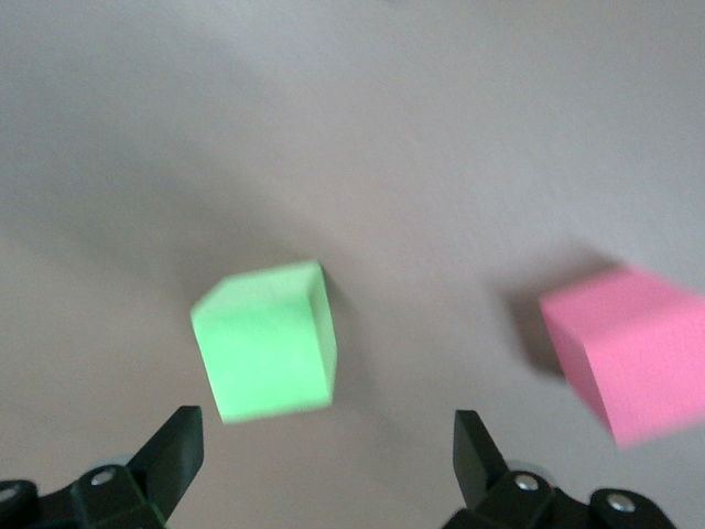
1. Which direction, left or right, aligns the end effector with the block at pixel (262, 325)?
left
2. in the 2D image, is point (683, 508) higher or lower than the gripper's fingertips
lower
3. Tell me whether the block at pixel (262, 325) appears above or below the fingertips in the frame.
above
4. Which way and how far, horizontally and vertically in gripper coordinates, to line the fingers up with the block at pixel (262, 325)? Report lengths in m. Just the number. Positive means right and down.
(-0.033, -0.033)
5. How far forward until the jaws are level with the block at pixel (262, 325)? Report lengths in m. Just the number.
0.039
